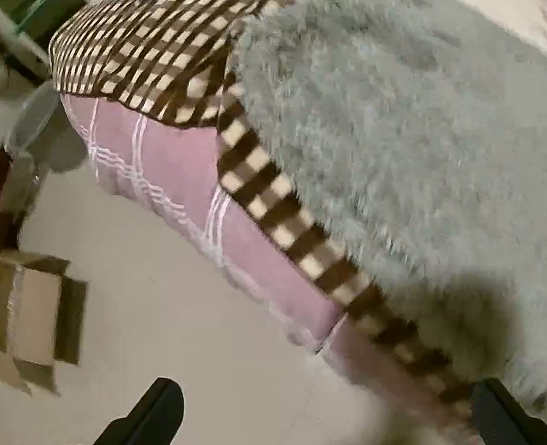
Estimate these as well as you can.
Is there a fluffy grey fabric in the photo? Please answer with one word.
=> Yes
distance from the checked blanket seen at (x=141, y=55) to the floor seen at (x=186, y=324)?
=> around 23.4 in
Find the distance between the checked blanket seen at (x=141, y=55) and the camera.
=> around 14.7 in
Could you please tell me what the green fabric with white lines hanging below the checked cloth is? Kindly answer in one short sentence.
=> The fabric with white lines below the checked cloth is pink, not green.
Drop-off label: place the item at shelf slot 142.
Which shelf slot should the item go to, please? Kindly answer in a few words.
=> Shelf slot 142
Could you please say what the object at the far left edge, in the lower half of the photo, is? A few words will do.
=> An open cardboard box
